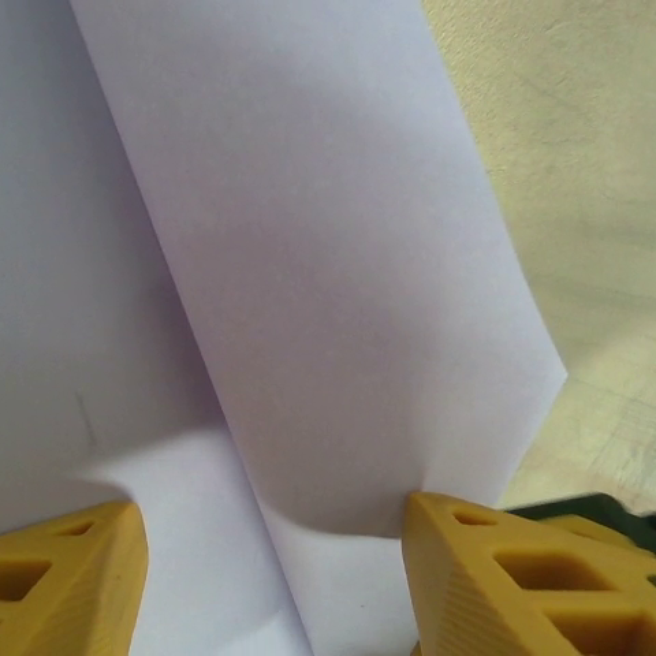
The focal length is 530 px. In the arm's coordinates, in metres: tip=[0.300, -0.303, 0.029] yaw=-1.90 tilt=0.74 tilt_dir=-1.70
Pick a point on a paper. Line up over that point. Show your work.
Paper: at (309, 274)
Spot straight below the gripper: (216, 481)
Offset right in the image: about 0.011 m
Offset up in the image: about 0.043 m
Image right, in the arm's axes = (cos(yaw), sin(yaw)) = (cos(-1.90), sin(-1.90)) = (-0.323, -0.946)
Image up, in the arm's axes = (-sin(yaw), cos(yaw)) = (0.946, -0.323)
Move = offset right * image right + offset up * image up = 0.011 * (-0.323, -0.946) + 0.043 * (0.946, -0.323) = (0.037, -0.024) m
New position = tip + move = (0.300, -0.303) + (0.037, -0.024) = (0.337, -0.327) m
Length of the move = sqrt(0.037^2 + (-0.024)^2) = 0.044 m
Lined up already (within 0.02 m)? 0.044 >= 0.02, so no
